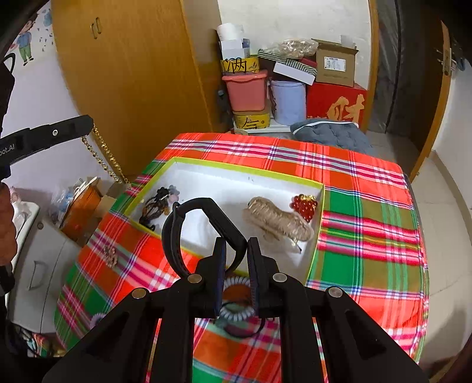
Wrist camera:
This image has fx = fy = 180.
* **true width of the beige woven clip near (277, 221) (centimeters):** 3.2
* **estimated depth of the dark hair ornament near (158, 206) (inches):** 11.3
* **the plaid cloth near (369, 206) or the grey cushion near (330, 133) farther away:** grey cushion
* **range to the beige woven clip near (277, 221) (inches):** 7.7
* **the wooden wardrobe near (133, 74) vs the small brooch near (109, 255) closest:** small brooch
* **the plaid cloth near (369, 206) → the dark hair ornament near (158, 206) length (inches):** 13.8
